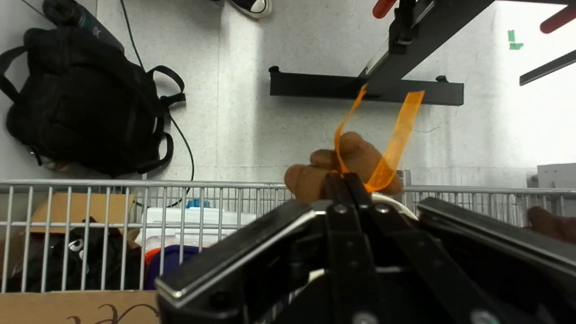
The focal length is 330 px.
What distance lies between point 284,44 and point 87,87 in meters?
0.630

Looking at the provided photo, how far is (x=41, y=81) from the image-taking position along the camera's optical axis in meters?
0.693

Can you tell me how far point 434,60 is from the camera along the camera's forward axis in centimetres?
113.0

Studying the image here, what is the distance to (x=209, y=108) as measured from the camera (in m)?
1.089

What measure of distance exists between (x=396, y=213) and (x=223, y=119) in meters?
1.007

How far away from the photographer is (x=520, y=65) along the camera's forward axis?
114.6 cm

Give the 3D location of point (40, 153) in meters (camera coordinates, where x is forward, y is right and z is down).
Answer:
(0.752, -0.562, -0.019)

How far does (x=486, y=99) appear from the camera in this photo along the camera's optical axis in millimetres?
1129

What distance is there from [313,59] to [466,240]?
1070 mm

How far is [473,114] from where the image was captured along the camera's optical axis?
1121 millimetres

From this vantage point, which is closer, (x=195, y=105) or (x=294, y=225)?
(x=294, y=225)

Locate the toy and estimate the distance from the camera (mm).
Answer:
(311, 180), 174 mm

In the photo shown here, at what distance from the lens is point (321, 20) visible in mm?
1125

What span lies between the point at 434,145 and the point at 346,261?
112.5 centimetres

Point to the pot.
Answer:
[395,204]

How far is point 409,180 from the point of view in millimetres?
919

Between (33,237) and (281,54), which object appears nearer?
(33,237)

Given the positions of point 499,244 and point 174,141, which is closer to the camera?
point 499,244

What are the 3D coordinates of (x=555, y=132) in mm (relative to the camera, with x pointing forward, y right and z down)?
(1129, 916, -98)
